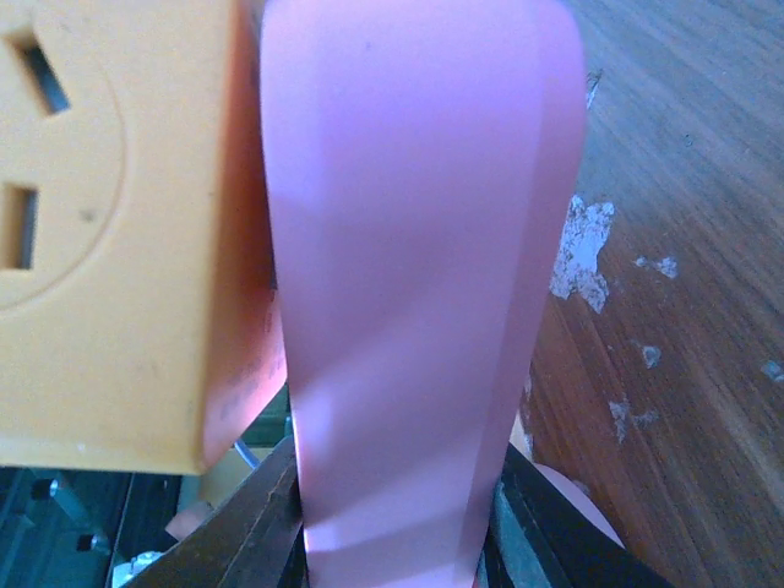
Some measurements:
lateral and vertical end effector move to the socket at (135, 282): left: 2.5 cm / up: 5.3 cm
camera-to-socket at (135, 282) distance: 4.4 cm
